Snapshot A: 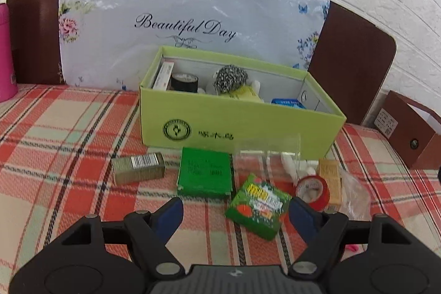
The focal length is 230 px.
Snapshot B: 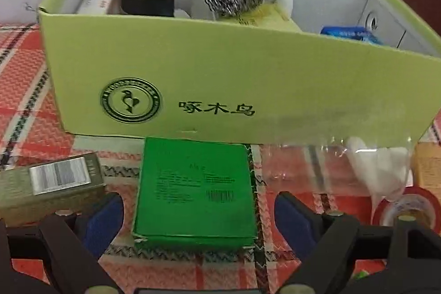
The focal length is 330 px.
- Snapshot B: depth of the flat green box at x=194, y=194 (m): 0.167
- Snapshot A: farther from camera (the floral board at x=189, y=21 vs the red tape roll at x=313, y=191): floral board
